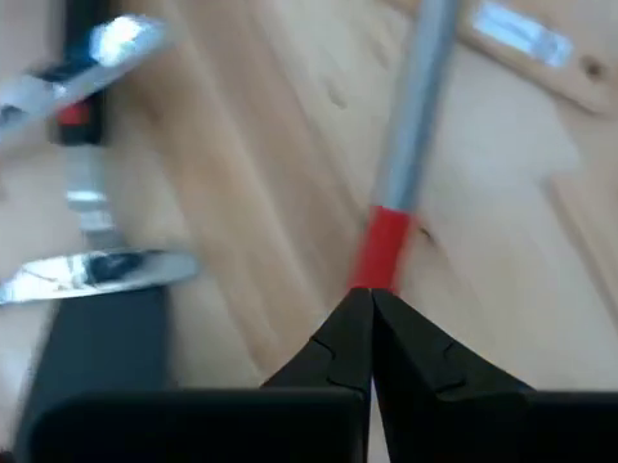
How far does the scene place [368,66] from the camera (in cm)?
19.1

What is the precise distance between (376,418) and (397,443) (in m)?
0.128

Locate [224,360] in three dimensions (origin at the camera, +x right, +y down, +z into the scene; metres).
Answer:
(-0.042, 0.065, 0.211)

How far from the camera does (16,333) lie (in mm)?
238

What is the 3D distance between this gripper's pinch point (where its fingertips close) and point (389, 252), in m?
0.073

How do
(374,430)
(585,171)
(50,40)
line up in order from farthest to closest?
(50,40), (374,430), (585,171)

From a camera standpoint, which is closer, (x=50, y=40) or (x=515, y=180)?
(x=515, y=180)

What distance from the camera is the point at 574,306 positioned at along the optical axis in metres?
0.175

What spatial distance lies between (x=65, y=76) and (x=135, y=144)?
0.138ft

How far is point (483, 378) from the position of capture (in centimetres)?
5.9

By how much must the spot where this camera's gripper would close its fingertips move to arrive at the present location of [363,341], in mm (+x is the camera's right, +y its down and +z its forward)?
(-7, 1, -35)

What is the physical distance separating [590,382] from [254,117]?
7.62 inches

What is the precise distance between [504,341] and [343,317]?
5.11 inches

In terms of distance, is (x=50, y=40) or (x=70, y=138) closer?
(x=70, y=138)

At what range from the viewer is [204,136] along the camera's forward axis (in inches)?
8.25

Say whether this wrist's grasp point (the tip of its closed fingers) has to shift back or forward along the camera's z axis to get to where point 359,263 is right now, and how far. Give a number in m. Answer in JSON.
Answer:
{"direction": "forward", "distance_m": 0.077}

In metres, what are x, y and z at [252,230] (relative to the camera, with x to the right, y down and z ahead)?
(-0.027, 0.000, 0.206)

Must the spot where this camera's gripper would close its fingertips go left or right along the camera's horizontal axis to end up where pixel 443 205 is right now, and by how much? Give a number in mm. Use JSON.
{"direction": "right", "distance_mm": 44}

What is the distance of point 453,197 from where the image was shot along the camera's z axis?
0.605 feet

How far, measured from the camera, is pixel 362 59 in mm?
191

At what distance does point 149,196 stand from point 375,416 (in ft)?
0.509

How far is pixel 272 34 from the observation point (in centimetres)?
20.0

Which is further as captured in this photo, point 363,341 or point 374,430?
point 374,430

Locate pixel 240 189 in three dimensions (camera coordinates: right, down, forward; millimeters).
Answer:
(-33, -20, 206)

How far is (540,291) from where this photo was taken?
0.178 meters

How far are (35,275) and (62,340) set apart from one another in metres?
0.039

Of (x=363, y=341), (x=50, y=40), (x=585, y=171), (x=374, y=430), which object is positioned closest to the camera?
(x=363, y=341)
